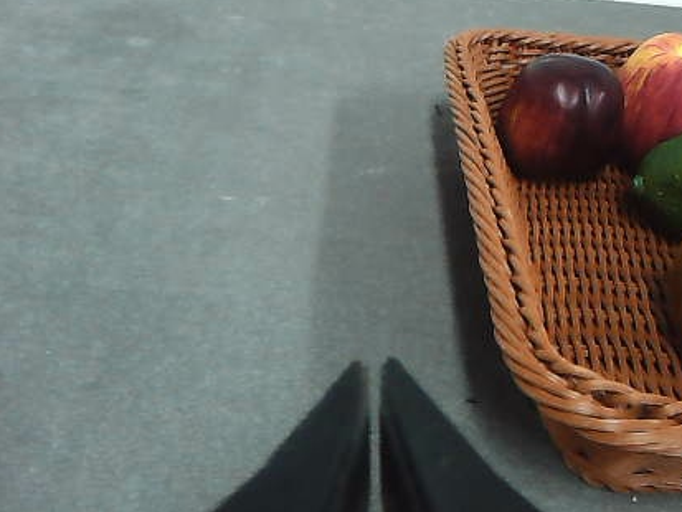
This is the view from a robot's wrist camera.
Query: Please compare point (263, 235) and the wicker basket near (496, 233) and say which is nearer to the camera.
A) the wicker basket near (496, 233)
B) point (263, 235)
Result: A
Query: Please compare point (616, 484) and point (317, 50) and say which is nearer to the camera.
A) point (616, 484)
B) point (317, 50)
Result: A
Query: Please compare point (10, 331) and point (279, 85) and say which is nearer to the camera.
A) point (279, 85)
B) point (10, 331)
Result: B
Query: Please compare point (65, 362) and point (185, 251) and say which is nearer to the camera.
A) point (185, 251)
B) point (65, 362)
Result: B
